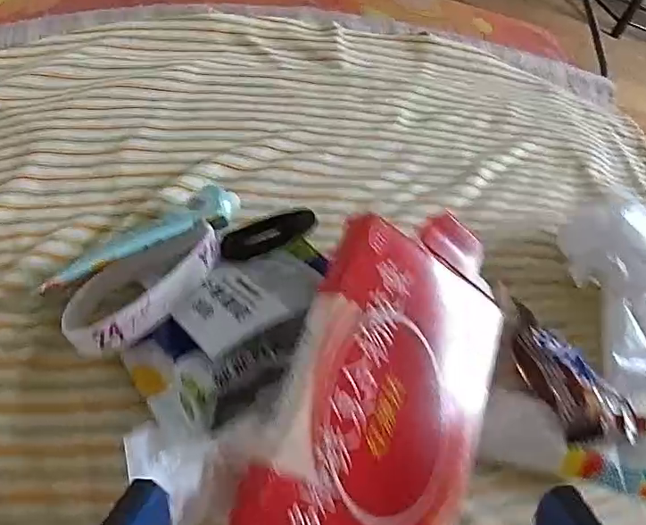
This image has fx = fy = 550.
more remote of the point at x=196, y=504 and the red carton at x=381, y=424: red carton at x=381, y=424
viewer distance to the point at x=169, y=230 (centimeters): 22
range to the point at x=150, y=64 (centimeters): 32
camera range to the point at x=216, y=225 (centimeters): 24
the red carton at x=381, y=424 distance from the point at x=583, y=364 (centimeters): 11
